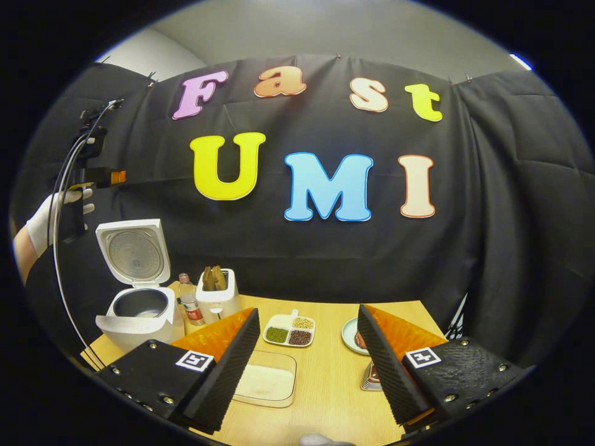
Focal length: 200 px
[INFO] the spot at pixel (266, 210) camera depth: 79.7cm
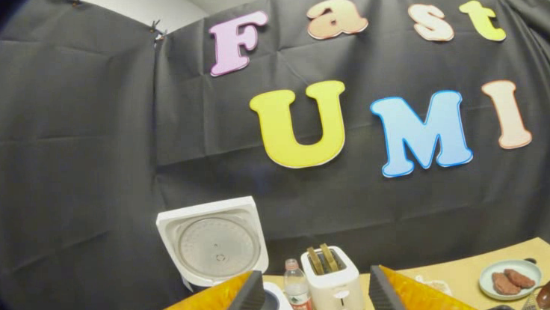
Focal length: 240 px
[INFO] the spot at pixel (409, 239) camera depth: 71.1cm
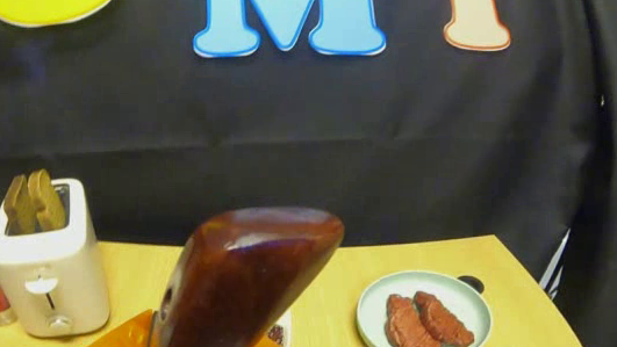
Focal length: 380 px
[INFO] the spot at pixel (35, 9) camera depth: 45.6cm
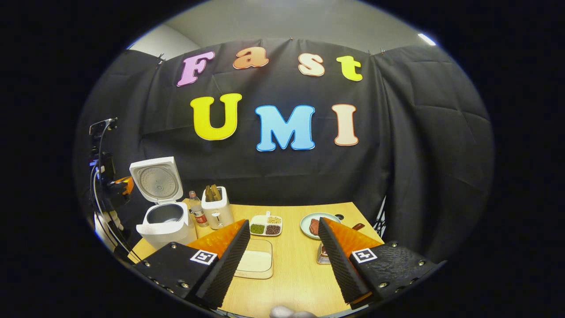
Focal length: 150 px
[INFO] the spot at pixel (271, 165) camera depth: 85.7cm
